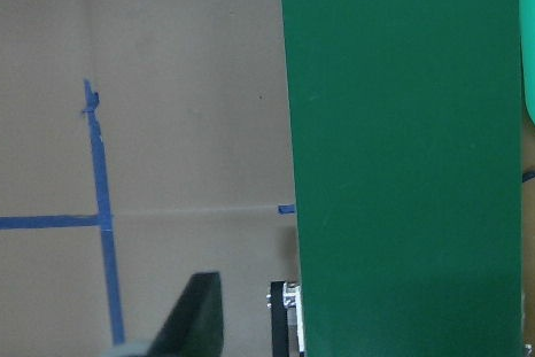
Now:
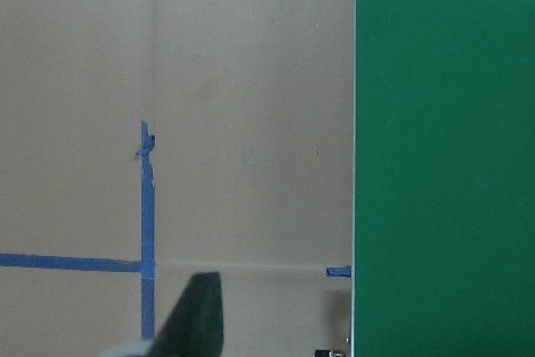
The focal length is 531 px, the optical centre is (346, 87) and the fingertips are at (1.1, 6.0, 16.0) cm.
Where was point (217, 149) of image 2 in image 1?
[161, 101]
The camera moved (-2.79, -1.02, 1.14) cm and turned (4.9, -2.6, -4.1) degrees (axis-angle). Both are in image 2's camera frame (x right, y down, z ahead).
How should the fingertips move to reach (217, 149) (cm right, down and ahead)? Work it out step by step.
Same point in image 1: (161, 101)
Lens distortion: small
Corrected for the turn = (161, 101) rotated by (-4.9, 2.6, 4.1) degrees = (185, 134)
Parallax in x = 185 - 217 = -32 px
Pixels from centre = 185 - 346 = -161 px
Depth = (focal length · move right - pixels from centre · move ahead) / parallax = (531 · (-2.79) - (-161) · 1.14) / (-32) = (-1481.49 - (-183.54)) / (-32) = -1297.95 / (-32) = 40.6 cm
Right of the camera = (x - centre x) · depth / focal length = (217 - 346) · 40.6 / 531 = -9.9 cm
Down from the camera = (y - centre y) · depth / focal length = (149 - 87) · 40.6 / 531 = 4.7 cm
From the fingertips = (right, down, depth) - fingertips = (-9.9, 4.7, 40.6) - (1.1, 6.0, 16.0) = (-11.0, -1.3, 24.6) cm
Between the fingers? no
